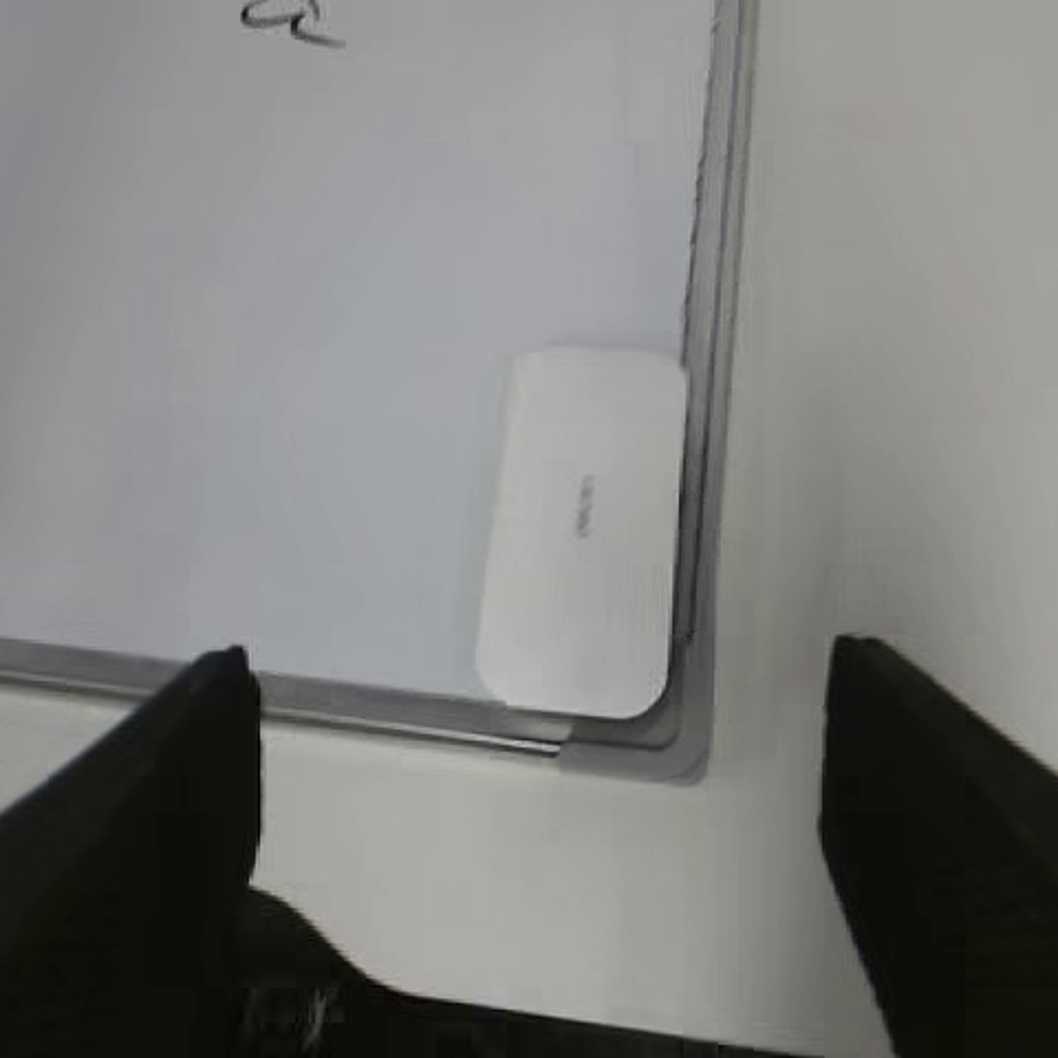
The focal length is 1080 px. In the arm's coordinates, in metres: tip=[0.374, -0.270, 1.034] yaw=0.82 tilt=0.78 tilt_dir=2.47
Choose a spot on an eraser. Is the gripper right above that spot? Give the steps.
Eraser: at (583, 530)
Going straight down, the gripper lands at: (580, 830)
Offset right in the picture ≈ 0.003 m
Offset up in the picture ≈ 0.097 m
Picture right, in the arm's axes = (cos(yaw), sin(yaw)) = (cos(0.82), sin(0.82)) = (0.682, 0.731)
Picture up, in the arm's axes = (-sin(yaw), cos(yaw)) = (-0.731, 0.682)
Move = offset right · picture right + offset up · picture up = 0.003 · (0.682, 0.731) + 0.097 · (-0.731, 0.682) = (-0.069, 0.068) m
Target = tip + move = (0.374, -0.270) + (-0.069, 0.068) = (0.305, -0.202) m
Length of the move = √((-0.069)² + 0.068²) = 0.097 m
Lined up (within 0.02 m)? 0.097 ≥ 0.02, so no
